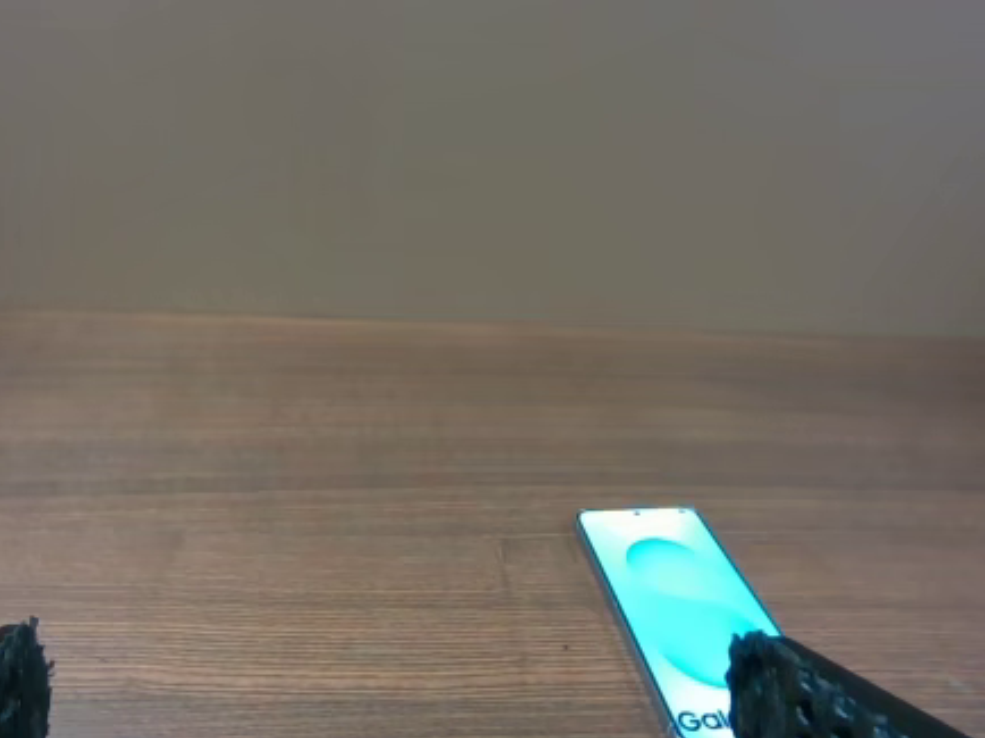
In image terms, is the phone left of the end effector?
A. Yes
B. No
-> B.
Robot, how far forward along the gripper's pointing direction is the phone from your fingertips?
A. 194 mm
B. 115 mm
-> A.
